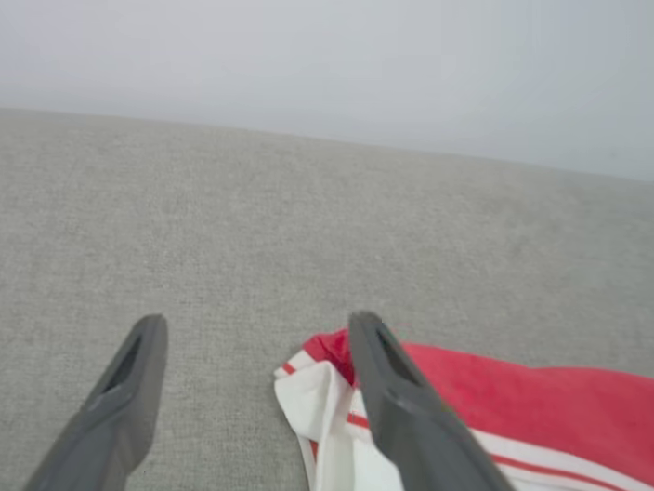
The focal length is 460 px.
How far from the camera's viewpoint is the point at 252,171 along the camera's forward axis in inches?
13.74

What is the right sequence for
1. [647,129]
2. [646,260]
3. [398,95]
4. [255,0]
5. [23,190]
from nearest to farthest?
[23,190], [646,260], [255,0], [398,95], [647,129]

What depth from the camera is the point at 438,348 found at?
25.0cm

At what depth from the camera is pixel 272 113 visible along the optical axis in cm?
54.7

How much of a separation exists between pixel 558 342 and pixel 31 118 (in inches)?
16.40

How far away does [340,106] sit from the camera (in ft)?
1.841

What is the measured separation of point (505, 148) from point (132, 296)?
56.9 centimetres

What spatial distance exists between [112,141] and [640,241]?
42.2cm

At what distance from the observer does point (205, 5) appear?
1.486 feet

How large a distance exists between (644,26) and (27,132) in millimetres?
681

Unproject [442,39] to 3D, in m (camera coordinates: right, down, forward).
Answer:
(0.128, -0.233, 0.537)

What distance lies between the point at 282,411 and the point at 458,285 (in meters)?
0.142

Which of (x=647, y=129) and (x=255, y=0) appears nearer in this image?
(x=255, y=0)

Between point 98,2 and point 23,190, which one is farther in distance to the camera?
point 98,2

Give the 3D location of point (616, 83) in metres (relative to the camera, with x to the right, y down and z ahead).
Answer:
(0.365, -0.207, 0.627)

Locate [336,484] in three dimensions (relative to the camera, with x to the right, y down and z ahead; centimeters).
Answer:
(0.4, 9.3, 17.8)

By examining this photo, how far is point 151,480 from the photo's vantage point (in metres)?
0.170

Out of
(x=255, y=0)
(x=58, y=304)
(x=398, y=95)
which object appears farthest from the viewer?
(x=398, y=95)

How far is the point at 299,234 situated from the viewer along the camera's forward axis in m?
0.298

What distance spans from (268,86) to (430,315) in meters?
0.362

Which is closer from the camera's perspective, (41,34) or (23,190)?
(23,190)

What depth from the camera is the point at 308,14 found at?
485mm

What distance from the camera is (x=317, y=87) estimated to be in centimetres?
54.0
